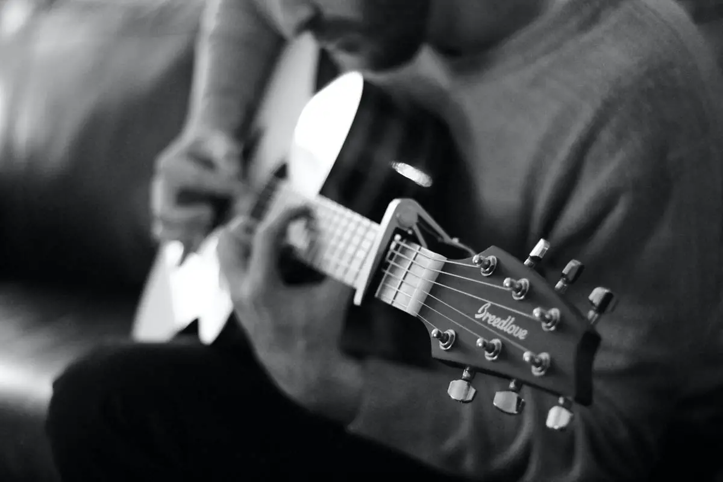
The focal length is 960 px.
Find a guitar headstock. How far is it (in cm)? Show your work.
Position in the image: (514, 329)
Edges: (433, 282), (590, 374)
Apparent size = sqrt((590 - 433)^2 + (374 - 282)^2) = 182 px
Physical size: about 15.5 cm
Depth = focal length * physical size / apparent size = 960 * 15.5 / 182 = 81.8 cm
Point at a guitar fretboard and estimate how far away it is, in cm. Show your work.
Position in the image: (353, 247)
Edges: (260, 195), (428, 289)
Apparent size = sqrt((428 - 260)^2 + (289 - 195)^2) = 193 px
Physical size: about 19.1 cm
Depth = focal length * physical size / apparent size = 960 * 19.1 / 193 = 95.0 cm
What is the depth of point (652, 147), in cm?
83.3
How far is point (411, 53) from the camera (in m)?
1.053
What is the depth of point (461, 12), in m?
0.990
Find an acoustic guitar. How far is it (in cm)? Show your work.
Position in the image: (387, 242)
Edges: (246, 155), (589, 365)
Apparent size = sqrt((589 - 246)^2 + (365 - 155)^2) = 402 px
Physical size: about 40.9 cm
Depth = focal length * physical size / apparent size = 960 * 40.9 / 402 = 97.7 cm
